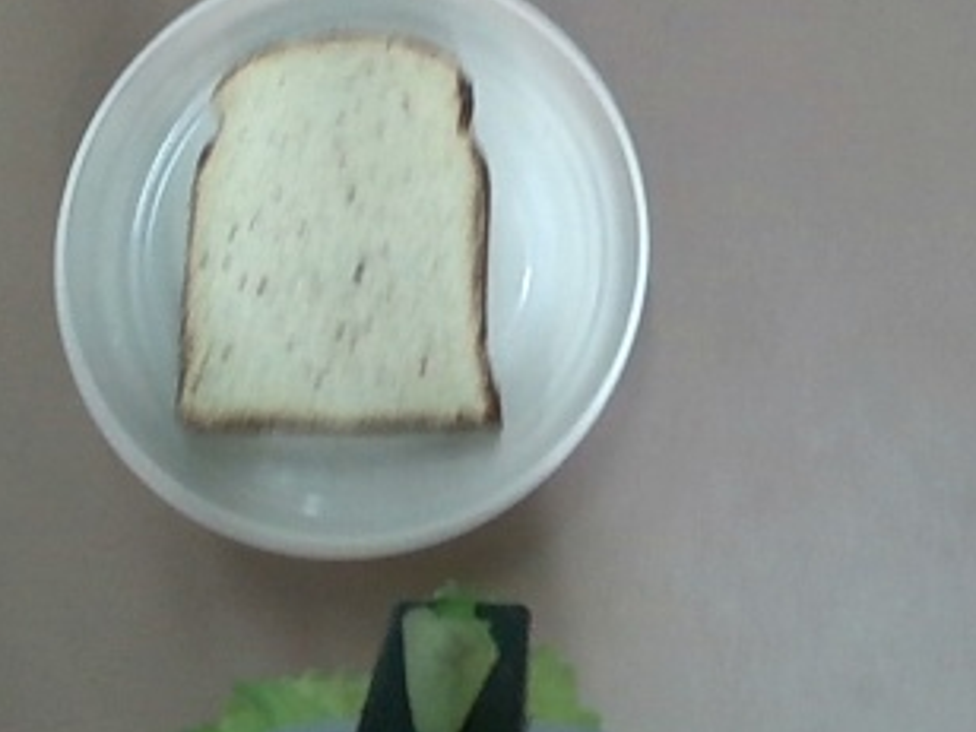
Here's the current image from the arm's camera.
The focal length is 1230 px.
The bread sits 41.3 cm from the camera.
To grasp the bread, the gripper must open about 10.1 cm.
